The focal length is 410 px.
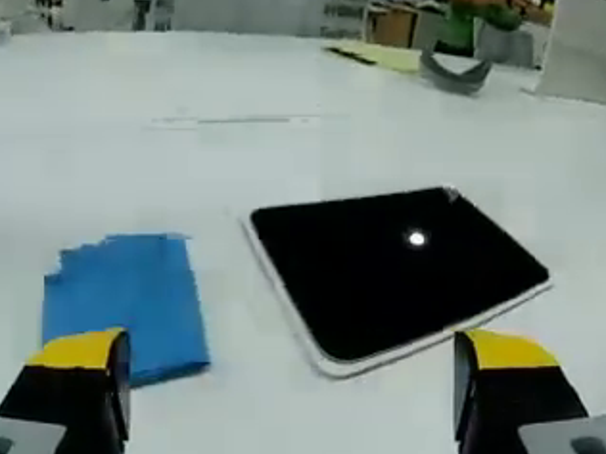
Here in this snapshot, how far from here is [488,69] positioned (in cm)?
79.4

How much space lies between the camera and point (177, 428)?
0.18 m

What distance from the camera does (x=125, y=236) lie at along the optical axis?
0.891 feet

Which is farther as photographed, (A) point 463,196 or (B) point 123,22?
(B) point 123,22

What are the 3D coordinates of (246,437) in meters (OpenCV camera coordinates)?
(-0.026, 0.107, 0.183)

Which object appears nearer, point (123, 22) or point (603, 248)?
point (603, 248)

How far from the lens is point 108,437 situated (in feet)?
0.24

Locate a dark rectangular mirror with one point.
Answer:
(397,269)

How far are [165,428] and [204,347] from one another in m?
0.05

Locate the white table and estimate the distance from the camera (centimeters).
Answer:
(125, 119), 44.8 centimeters

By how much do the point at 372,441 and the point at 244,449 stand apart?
0.07 m

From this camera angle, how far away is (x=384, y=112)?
1.997 feet

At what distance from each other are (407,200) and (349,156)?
10.3 centimetres

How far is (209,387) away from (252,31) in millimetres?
1056

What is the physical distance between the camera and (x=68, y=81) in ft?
1.76

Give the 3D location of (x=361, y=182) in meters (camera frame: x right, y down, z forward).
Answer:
(0.059, -0.044, 0.408)

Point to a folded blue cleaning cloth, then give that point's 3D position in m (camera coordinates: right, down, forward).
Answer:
(125, 303), at (-0.104, 0.049, 0.224)

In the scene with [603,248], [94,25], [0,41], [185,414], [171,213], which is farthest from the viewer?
[94,25]

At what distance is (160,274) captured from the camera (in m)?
0.25

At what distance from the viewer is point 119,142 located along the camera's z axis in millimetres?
399
